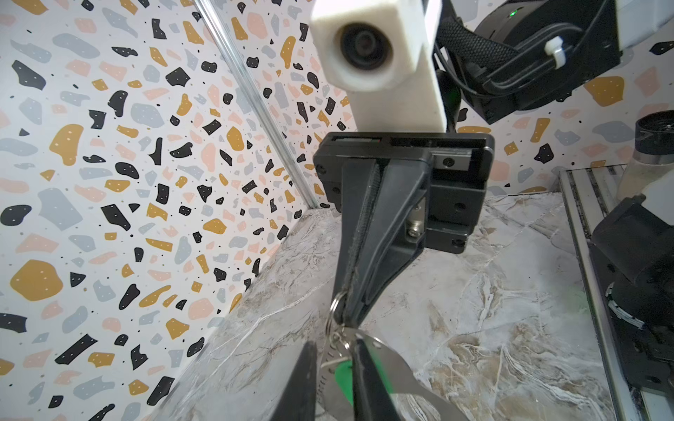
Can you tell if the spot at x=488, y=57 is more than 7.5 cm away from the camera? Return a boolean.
True
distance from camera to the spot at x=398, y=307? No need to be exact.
45 cm
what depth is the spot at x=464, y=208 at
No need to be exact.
14 cm
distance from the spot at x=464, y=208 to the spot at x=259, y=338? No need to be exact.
54 cm
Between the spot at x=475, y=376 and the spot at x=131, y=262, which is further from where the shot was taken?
The spot at x=131, y=262
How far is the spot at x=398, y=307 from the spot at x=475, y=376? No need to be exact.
15 cm
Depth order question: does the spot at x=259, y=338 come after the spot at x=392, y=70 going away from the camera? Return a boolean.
True
